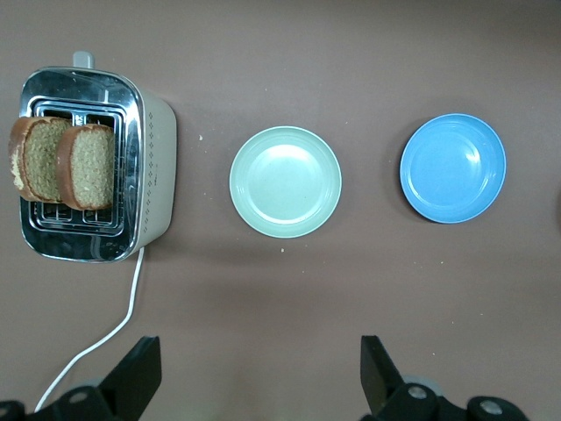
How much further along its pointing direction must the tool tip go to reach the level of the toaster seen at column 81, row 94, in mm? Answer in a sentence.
The fingertips would come level with the toaster seen at column 81, row 94 after a forward move of 273 mm.
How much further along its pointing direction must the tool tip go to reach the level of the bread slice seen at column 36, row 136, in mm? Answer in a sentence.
The fingertips would come level with the bread slice seen at column 36, row 136 after a forward move of 244 mm.
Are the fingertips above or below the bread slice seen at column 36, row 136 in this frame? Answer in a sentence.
In the frame, the fingertips are below the bread slice seen at column 36, row 136.
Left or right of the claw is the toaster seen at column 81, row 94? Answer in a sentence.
The toaster seen at column 81, row 94 lies to the gripper's left.
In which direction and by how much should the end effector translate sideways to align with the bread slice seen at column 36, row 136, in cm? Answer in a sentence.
With respect to the gripper tips, the lateral displacement of the bread slice seen at column 36, row 136 is 28.1 cm left.
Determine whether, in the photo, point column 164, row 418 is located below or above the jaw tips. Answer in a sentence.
In the photo, point column 164, row 418 is below the jaw tips.
